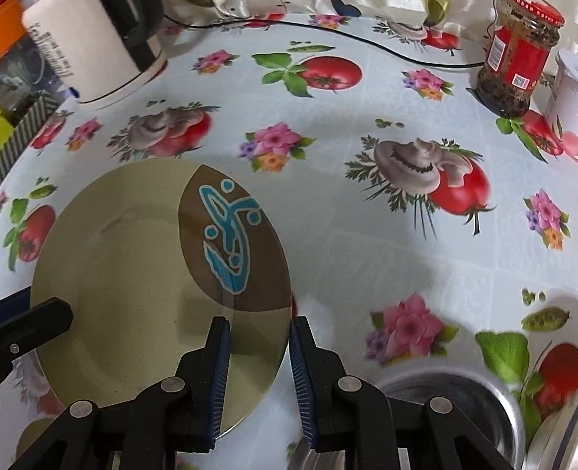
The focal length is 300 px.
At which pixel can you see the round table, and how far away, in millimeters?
(355,218), 202 millimeters

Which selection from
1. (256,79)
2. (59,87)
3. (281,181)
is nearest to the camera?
(281,181)

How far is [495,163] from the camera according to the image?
0.701ft

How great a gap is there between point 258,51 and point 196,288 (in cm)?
30.0

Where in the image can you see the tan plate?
[138,277]

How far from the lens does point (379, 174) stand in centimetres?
21.7

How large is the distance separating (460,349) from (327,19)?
1.330 feet

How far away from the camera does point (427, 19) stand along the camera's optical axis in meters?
0.29

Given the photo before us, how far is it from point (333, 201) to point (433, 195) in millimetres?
76

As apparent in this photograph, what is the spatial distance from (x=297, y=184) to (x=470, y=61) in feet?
0.95

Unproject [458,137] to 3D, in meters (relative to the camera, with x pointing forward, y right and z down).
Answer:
(0.228, 0.151, -0.086)

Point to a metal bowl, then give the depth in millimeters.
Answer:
(480, 401), 129 millimeters

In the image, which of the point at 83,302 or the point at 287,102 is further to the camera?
the point at 287,102

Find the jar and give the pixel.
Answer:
[513,55]

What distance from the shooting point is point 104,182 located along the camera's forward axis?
14.8 cm

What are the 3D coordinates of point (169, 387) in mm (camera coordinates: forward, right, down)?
(70, -32, 41)

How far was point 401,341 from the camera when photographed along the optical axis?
0.16 metres

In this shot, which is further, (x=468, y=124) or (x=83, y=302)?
(x=468, y=124)

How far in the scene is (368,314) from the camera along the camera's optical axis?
17.4cm

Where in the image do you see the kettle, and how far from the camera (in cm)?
[83,45], 23.0 cm

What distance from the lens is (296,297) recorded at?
18.3 cm

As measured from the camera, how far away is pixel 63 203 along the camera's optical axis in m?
0.24
